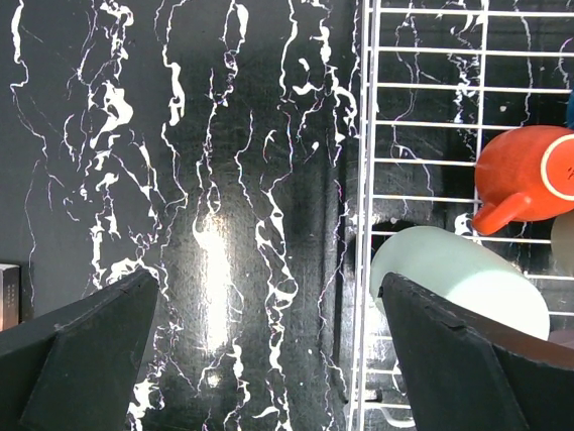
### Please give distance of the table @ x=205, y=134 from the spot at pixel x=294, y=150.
About 7.7 centimeters.

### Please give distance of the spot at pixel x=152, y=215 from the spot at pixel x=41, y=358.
About 27.5 centimeters.

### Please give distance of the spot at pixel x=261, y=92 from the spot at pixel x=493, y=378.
About 29.5 centimeters.

